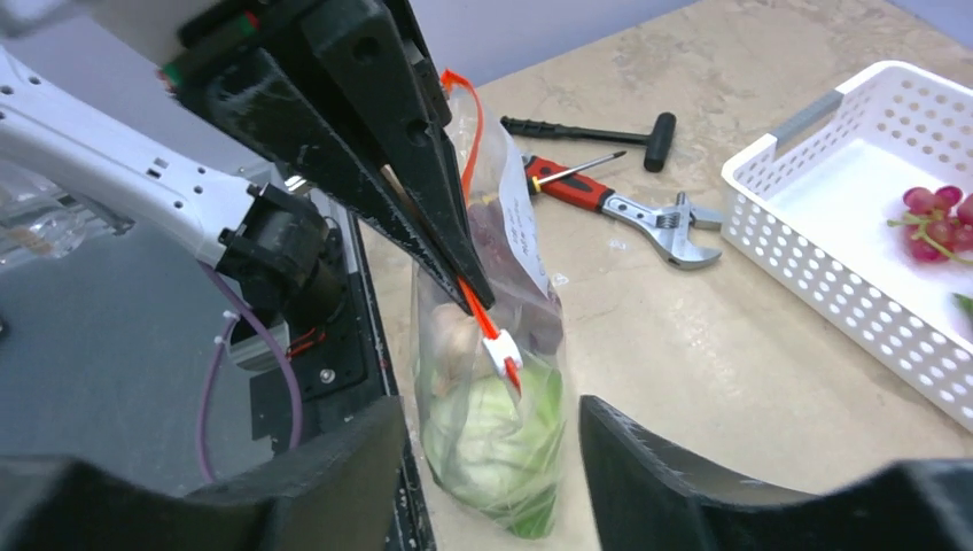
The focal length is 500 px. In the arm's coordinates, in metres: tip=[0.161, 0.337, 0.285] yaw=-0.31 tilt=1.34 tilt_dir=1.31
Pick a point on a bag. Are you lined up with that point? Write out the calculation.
Bag: pixel (491, 433)
Going straight down, the gripper lands at: (563, 535)
Offset right in the picture ~ -0.025 m
Offset up in the picture ~ 0.033 m
Picture right, in the arm's axes = (cos(yaw), sin(yaw)) = (cos(-0.31), sin(-0.31)) = (0.952, -0.305)
Picture up, in the arm's axes = (-sin(yaw), cos(yaw)) = (0.305, 0.952)
Move = offset right * picture right + offset up * picture up = -0.025 * (0.952, -0.305) + 0.033 * (0.305, 0.952) = (-0.014, 0.039) m
Goal = tip + move = (0.161, 0.337) + (-0.014, 0.039) = (0.147, 0.376) m
Distance to move = sqrt((-0.014)**2 + 0.039**2) = 0.041 m
Lined up (within 0.02 m)? 0.041 >= 0.02, so no
